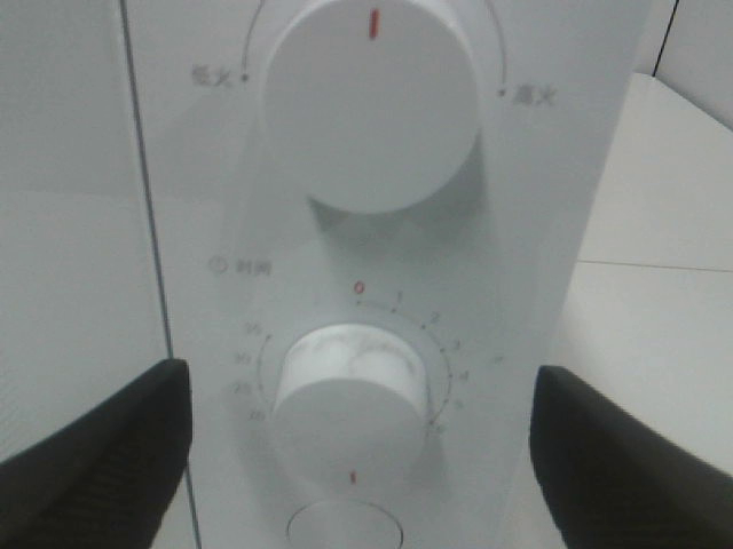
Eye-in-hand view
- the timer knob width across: 3.5 cm.
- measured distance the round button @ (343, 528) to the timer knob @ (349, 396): 7.3 cm.
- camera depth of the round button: 17.4 cm.
